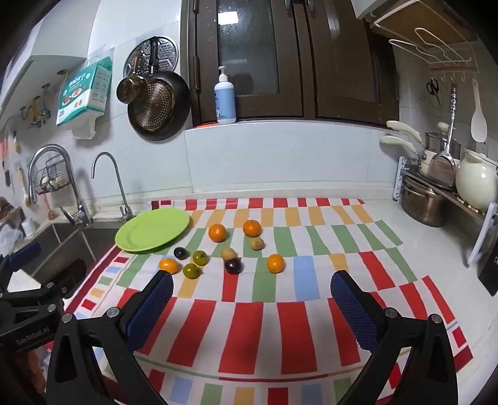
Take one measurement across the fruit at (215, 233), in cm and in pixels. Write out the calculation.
True size ≈ 4.2 cm
Opposite edges: (208, 233), (227, 233)
Size in pixels = 227 − 208 = 19 px
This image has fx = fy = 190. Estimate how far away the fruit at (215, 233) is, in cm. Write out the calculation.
Distance = focal length × true size ÷ size in pixels = 190 × 4.2 ÷ 19 = 42.0 cm
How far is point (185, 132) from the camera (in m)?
0.519
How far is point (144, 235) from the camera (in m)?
0.452
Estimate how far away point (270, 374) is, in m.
0.165
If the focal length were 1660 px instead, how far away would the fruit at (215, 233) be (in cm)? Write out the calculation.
Distance = focal length × true size ÷ size in pixels = 1660 × 4.2 ÷ 19 = 366.9 cm
